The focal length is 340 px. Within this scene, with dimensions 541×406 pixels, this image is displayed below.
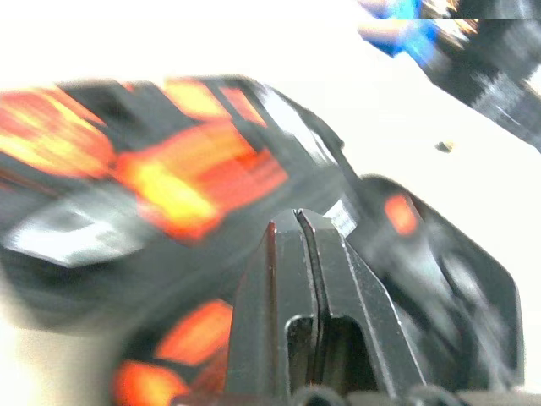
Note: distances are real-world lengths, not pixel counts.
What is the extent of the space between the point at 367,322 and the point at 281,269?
1.8 centimetres

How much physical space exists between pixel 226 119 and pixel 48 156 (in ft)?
0.291

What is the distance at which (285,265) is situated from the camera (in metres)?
0.066

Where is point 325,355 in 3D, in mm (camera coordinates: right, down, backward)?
(10, 28, -62)

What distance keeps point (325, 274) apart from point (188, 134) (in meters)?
0.122

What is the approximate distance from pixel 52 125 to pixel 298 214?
0.106 metres

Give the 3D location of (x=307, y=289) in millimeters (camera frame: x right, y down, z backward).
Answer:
(7, 16, -62)

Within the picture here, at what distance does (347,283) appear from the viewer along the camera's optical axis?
2.61 inches

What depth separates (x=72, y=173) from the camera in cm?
12.4

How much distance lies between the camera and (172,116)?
17.1 centimetres

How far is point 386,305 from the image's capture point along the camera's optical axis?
0.065m

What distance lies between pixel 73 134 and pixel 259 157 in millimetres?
87

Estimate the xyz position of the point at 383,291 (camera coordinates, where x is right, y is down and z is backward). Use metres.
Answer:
(0.023, 0.018, -0.069)

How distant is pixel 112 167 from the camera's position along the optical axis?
141mm

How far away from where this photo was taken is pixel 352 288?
0.216 ft

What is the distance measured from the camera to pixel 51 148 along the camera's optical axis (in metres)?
0.127

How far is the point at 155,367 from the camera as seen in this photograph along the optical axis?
10.9 cm
